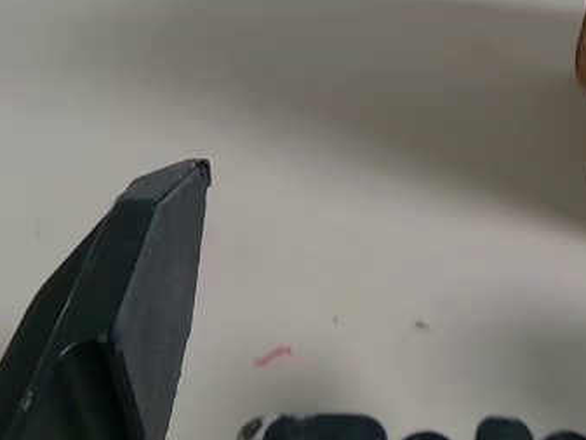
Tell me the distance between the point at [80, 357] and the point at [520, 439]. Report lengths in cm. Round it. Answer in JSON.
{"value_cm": 4}
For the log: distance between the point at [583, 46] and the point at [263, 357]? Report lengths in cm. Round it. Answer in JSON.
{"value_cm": 23}
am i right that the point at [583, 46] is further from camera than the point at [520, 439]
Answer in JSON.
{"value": true}
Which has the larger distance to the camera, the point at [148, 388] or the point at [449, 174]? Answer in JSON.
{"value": "point at [449, 174]"}
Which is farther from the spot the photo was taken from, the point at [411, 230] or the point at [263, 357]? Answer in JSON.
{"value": "point at [411, 230]"}
